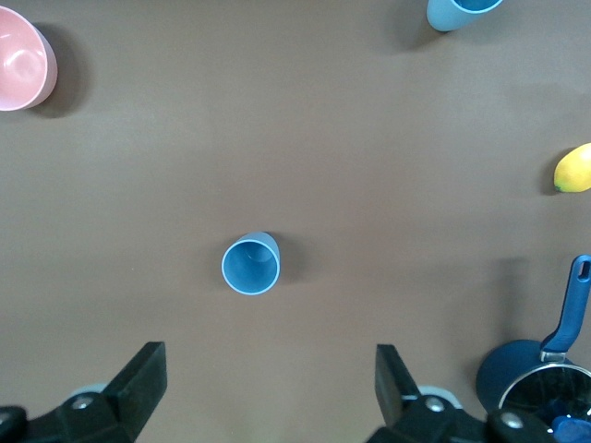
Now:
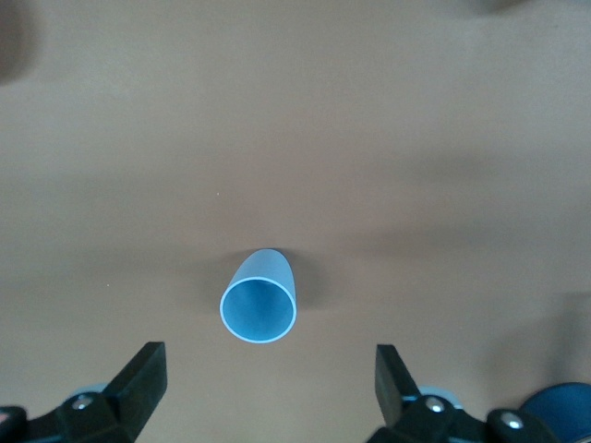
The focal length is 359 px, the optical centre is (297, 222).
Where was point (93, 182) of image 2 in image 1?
[125, 185]
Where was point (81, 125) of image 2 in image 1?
[118, 142]
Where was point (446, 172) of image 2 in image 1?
[392, 164]
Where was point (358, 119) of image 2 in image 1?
[322, 128]
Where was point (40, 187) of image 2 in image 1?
[84, 191]
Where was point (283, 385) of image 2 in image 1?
[277, 353]
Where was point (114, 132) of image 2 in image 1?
[142, 146]
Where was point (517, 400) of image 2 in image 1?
[477, 359]
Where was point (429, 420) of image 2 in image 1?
on the gripper
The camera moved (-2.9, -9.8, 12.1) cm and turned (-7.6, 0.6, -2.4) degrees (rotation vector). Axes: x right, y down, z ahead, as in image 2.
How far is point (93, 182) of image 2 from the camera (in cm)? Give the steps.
In image 1: (125, 185)
Lens distortion: small
Without the rotation = (125, 185) rotated by (7.6, -0.6, 2.4) degrees = (119, 128)
Shift in y = 128 - 182 = -54 px
Pixels from centre = 128 - 222 = -94 px
Depth = (focal length * move down - pixels from centre * move ahead) / shift = (359 * (-9.8) - (-94) * 12.1) / (-54) = (-3518.2 - (-1137.4)) / (-54) = -2380.8 / (-54) = 44.1 cm
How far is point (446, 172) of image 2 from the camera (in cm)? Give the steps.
In image 1: (392, 164)
Lens distortion: small
Without the rotation = (392, 164) rotated by (7.6, -0.6, 2.4) degrees = (394, 118)
Shift in y = 118 - 172 = -54 px
Pixels from centre = 118 - 222 = -104 px
Depth = (focal length * move down - pixels from centre * move ahead) / shift = (359 * (-9.8) - (-104) * 12.1) / (-54) = (-3518.2 - (-1258.4)) / (-54) = -2259.8 / (-54) = 41.8 cm
